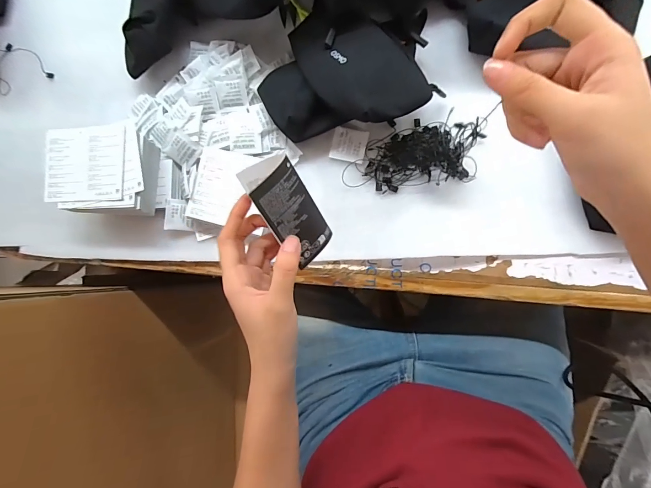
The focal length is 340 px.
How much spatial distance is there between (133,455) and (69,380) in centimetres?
14.5

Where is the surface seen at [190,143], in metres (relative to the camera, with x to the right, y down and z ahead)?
(-0.174, -0.128, 0.432)

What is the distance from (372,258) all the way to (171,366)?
394 millimetres

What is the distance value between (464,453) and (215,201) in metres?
0.375

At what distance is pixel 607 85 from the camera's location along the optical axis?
179mm

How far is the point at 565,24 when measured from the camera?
0.191 m

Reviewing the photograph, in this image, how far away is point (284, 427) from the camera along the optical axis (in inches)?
11.40

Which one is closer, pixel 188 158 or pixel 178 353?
pixel 188 158

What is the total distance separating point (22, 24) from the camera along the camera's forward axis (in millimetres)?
544

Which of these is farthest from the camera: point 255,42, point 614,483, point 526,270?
point 614,483

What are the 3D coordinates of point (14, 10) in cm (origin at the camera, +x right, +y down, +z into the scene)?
(-50.4, -37.9, 54.6)

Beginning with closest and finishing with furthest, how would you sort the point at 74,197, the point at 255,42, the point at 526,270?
1. the point at 526,270
2. the point at 74,197
3. the point at 255,42

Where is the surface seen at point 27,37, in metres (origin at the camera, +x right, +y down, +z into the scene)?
(-0.478, -0.330, 0.540)

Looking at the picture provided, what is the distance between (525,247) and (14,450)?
0.575 m

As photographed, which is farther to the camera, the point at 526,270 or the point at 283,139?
the point at 283,139

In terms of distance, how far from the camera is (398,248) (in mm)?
399

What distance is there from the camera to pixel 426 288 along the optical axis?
396 mm

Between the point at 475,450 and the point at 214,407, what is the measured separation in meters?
0.453

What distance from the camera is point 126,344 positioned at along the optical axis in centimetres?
47.9

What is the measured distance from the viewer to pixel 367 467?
0.315 m

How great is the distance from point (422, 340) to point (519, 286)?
142mm

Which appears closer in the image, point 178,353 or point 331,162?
point 331,162

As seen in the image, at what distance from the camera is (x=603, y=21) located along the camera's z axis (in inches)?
7.20
